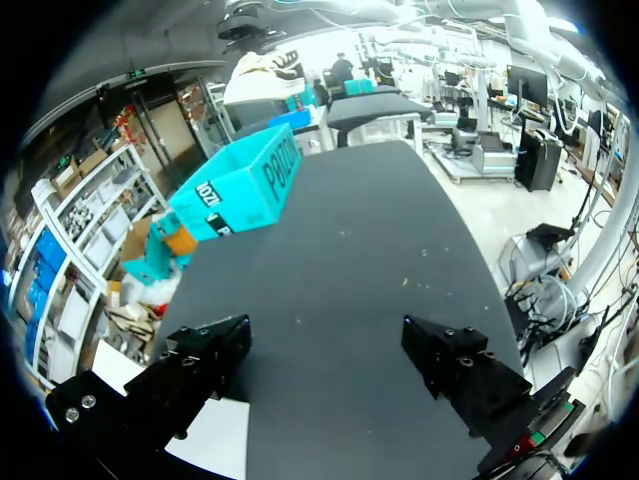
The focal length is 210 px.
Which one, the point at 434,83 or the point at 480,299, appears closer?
the point at 480,299

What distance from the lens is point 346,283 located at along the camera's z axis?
0.34 m

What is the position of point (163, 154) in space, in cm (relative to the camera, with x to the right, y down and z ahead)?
(-204.8, -115.4, 188.7)

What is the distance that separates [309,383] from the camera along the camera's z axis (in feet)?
0.78

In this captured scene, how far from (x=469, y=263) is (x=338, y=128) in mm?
1223

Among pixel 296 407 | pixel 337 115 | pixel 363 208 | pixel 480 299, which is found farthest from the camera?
pixel 337 115

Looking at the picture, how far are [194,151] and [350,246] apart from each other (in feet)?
12.79

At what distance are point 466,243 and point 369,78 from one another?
286.4 cm

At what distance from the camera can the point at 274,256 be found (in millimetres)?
424

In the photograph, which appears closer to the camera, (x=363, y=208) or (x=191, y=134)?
(x=363, y=208)

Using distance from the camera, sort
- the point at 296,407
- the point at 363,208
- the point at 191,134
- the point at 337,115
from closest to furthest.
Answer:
the point at 296,407
the point at 363,208
the point at 337,115
the point at 191,134

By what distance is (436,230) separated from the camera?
1.182 feet

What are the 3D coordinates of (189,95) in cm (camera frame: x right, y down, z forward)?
(-236.4, -260.5, 236.8)

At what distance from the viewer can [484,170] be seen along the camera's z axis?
1.42m

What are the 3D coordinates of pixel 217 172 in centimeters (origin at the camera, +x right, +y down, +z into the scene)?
(-39.1, -26.5, 65.7)

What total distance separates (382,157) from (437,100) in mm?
3345

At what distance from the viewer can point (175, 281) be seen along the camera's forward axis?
1.33 metres

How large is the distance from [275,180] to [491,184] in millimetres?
1969

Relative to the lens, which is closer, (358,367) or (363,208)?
(358,367)

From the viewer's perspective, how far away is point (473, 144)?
167.2cm

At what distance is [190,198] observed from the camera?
440 millimetres

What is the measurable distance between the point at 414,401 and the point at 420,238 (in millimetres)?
272

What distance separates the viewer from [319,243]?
0.41m
